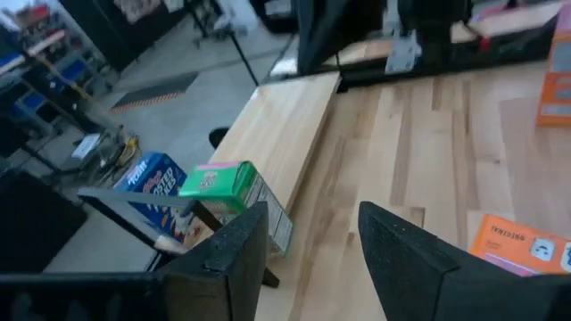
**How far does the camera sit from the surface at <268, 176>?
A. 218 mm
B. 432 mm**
B.

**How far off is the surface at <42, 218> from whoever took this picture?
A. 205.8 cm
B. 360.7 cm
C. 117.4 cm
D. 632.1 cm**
A.

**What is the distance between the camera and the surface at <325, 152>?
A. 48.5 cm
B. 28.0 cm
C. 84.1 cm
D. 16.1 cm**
A.

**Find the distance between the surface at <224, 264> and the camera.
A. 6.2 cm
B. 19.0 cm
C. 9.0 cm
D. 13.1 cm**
A.

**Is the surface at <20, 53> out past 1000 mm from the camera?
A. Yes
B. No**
A.

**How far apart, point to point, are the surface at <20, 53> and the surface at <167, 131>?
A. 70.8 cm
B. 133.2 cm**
B.

